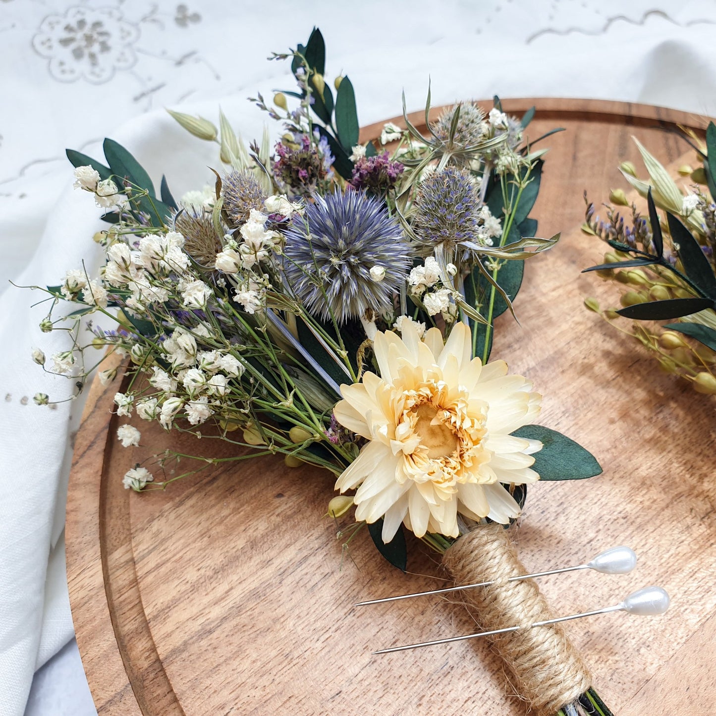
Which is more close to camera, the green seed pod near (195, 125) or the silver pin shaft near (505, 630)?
the silver pin shaft
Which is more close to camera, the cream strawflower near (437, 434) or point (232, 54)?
the cream strawflower near (437, 434)
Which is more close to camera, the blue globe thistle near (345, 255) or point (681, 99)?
the blue globe thistle near (345, 255)
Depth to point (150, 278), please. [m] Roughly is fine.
0.18 m
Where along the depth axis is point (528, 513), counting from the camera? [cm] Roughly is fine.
19 cm
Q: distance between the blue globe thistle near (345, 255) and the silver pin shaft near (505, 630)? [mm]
76 mm
